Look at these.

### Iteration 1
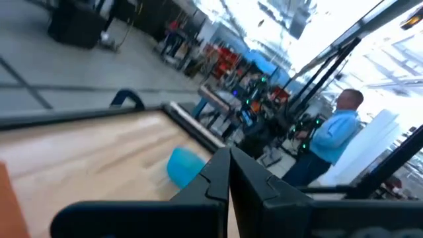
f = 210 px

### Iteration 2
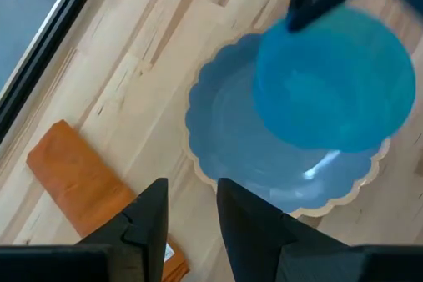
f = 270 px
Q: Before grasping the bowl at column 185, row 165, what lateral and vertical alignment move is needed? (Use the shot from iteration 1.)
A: Left 0.080 meters, down 0.228 meters.
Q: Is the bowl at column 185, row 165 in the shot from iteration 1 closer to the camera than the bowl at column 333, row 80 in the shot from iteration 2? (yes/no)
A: No.
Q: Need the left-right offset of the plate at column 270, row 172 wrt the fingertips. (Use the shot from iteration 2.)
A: Right 0.103 meters.
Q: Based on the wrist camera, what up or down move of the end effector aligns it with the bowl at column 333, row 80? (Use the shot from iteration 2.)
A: Up 0.030 meters.
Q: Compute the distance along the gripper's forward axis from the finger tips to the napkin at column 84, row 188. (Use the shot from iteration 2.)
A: 0.192 meters.
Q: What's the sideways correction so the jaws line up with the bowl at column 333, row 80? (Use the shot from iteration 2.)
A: Right 0.123 meters.
